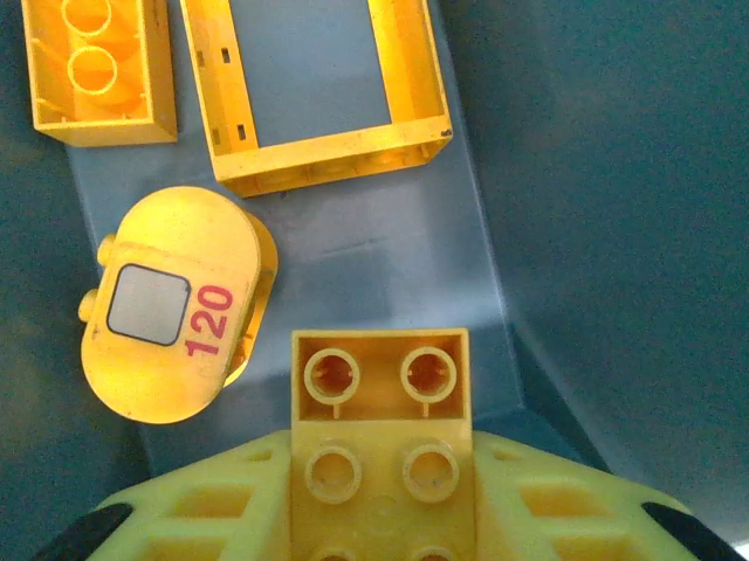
**Question:** If I nudge the yellow brick near (382, 396) closer to the two-stud yellow block near (101, 63), which way does it travel in the photo, left or right?
**Answer:** left

**Question:** To push the two-stud yellow block near (101, 63) closer to the yellow brick near (382, 396), which way in the camera image should the gripper shove it, left or right?
**Answer:** right

**Question:** If the robot collected items in top-down order as shown in the photo, which of the two-stud yellow block near (101, 63) or the yellow brick near (382, 396) would be collected later?
**Answer:** the yellow brick

**Question:** If two balls were rolled at equal speed straight from the camera, one to the two-stud yellow block near (101, 63) and one to the yellow brick near (382, 396), which object would be hit first, the two-stud yellow block near (101, 63) or the yellow brick near (382, 396)?
**Answer:** the yellow brick

